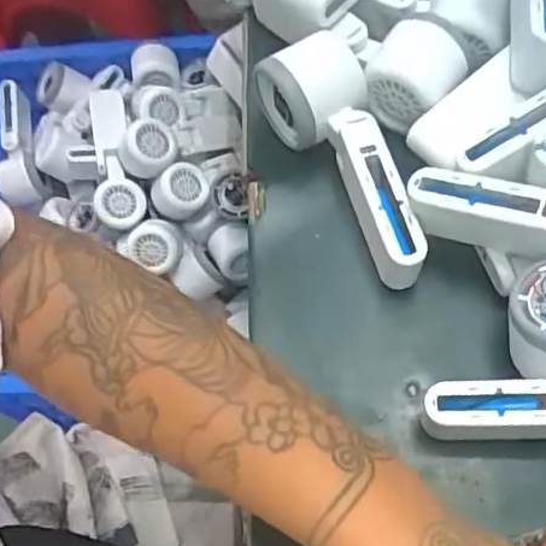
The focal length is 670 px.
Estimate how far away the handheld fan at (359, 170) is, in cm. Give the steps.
Edge pixels: (294, 43), (393, 290)
Actual size ~ 16.1 cm
Size in the image = sqrt((393 - 294)**2 + (290 - 43)**2) = 266 px
Distance = focal length * actual size / size in the image = 670 * 16.1 / 266 = 40.6 cm
